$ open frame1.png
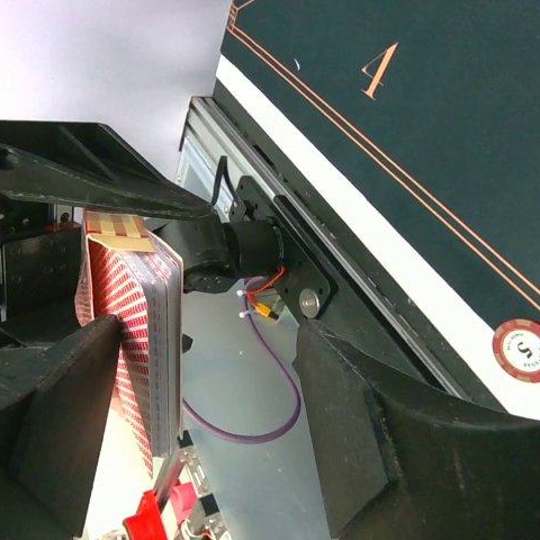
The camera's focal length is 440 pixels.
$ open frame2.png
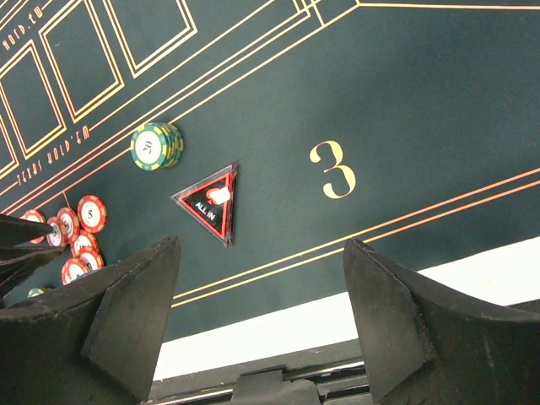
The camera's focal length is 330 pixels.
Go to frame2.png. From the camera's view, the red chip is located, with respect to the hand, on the left.
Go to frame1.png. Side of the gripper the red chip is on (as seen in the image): right
